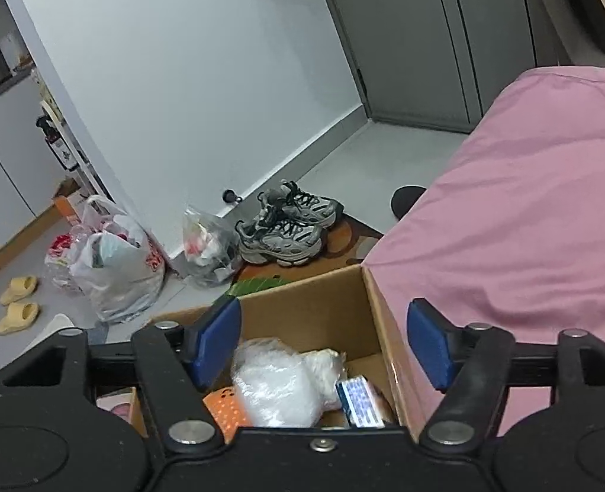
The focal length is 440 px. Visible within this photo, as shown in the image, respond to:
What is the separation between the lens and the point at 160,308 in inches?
49.75

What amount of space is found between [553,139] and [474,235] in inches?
6.27

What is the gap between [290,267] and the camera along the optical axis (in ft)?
3.885

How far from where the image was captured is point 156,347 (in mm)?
90

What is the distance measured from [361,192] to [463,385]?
1297 millimetres

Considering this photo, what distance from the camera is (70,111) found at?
1.046 metres

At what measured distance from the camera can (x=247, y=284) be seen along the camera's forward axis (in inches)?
46.97

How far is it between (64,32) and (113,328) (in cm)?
85.7

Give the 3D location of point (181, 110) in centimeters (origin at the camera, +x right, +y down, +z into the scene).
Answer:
(-35.1, -38.2, 119.5)

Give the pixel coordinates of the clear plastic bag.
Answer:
(278, 380)

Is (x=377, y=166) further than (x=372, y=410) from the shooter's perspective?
Yes

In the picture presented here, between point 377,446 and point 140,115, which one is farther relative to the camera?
point 140,115

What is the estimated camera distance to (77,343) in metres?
0.086

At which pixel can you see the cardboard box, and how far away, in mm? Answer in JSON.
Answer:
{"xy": [311, 312], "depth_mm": 287}

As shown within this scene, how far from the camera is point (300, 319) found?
290 millimetres

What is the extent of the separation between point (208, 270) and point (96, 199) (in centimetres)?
43.3

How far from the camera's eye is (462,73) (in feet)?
4.027

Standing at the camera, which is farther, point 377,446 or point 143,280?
point 143,280

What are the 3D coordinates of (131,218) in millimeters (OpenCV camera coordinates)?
(-519, -74, 1272)
